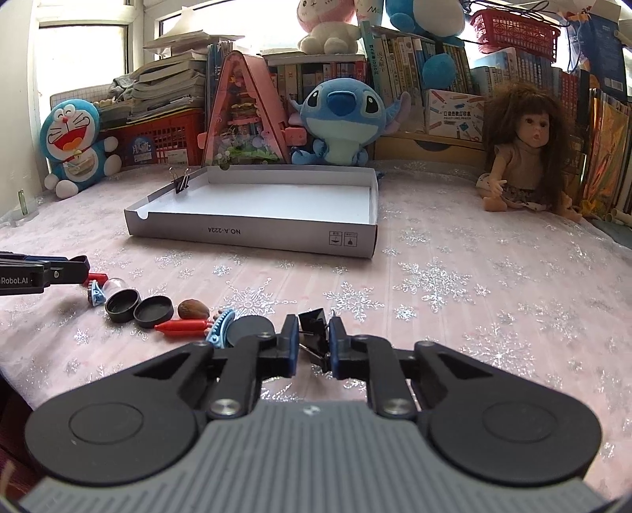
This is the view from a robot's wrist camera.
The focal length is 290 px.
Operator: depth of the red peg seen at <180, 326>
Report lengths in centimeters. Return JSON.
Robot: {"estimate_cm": 18.8}
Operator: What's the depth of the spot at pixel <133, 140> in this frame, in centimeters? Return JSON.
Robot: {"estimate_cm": 62.0}
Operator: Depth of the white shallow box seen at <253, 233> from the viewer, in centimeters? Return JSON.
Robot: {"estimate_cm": 28.9}
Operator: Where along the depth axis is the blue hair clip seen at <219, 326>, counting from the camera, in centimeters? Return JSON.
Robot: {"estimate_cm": 18.2}
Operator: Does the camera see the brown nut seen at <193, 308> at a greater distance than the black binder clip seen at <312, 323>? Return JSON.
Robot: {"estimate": true}
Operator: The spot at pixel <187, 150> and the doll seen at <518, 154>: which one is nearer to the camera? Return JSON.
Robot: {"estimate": "doll seen at <518, 154>"}
